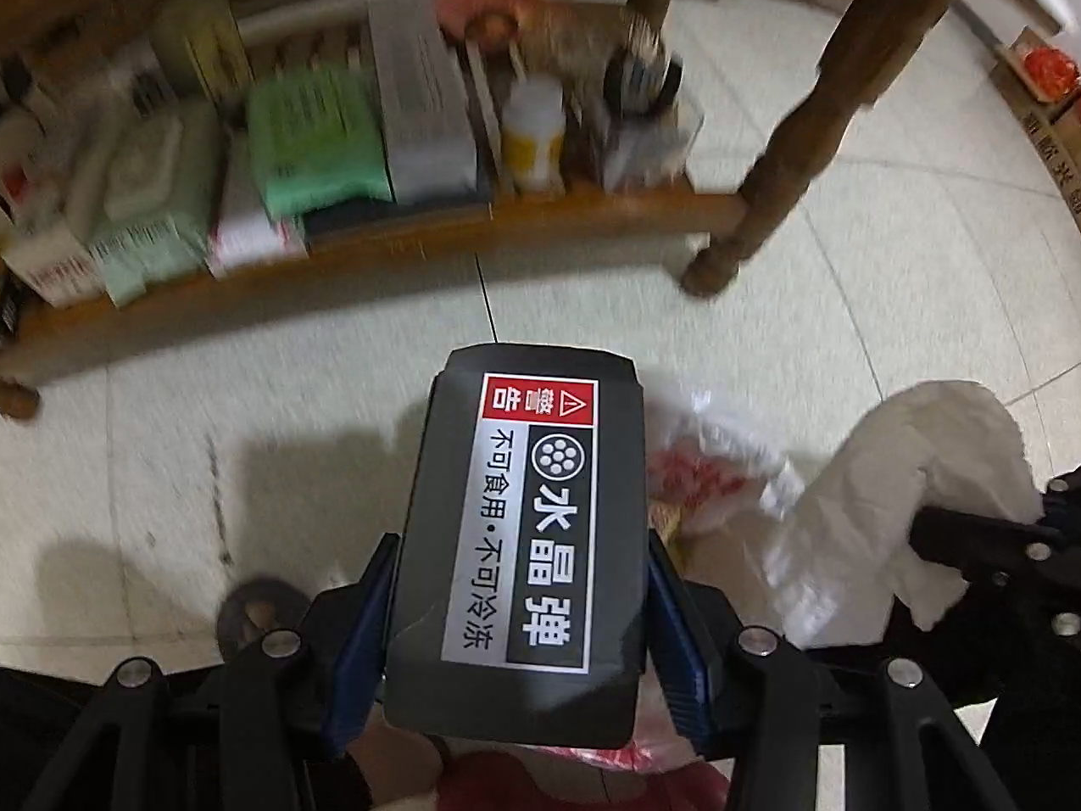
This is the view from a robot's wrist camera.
the black box width	4.8 cm.
the black box range from camera	8.8 cm.
